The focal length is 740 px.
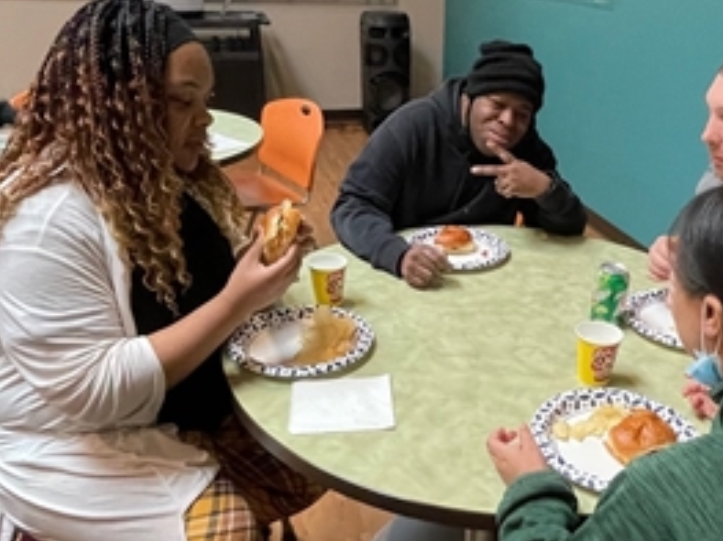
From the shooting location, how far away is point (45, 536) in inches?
49.6

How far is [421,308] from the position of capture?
1.37 metres

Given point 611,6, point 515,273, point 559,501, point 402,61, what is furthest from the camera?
point 402,61

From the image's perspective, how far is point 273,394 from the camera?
3.68 ft

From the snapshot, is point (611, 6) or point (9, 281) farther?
point (611, 6)

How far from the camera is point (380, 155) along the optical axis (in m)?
1.85

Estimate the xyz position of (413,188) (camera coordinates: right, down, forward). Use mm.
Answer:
(149, -211, 1879)

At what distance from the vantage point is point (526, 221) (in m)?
1.88

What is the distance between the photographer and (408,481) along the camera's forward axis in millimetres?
932

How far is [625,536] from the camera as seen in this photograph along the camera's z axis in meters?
0.60

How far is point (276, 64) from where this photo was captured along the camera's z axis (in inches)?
219

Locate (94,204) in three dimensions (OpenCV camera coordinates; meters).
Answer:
(-0.37, -0.10, 1.14)

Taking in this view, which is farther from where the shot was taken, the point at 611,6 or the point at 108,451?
the point at 611,6

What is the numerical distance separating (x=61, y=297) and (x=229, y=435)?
0.45 m

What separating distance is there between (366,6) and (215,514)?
16.2 feet

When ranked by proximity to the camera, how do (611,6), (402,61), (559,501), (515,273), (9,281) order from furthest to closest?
(402,61)
(611,6)
(515,273)
(9,281)
(559,501)

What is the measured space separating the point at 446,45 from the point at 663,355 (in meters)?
4.90

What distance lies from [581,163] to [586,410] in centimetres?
301

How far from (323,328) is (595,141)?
2.78 m

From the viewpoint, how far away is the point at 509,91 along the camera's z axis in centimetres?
177

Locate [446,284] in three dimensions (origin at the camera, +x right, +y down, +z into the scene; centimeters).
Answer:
(18, 3, 147)

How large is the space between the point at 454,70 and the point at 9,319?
16.2 ft

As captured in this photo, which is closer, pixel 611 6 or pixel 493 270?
pixel 493 270
